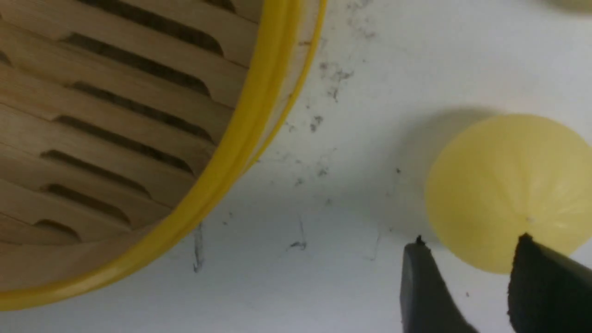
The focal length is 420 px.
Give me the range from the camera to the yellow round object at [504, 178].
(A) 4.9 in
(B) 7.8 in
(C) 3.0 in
A
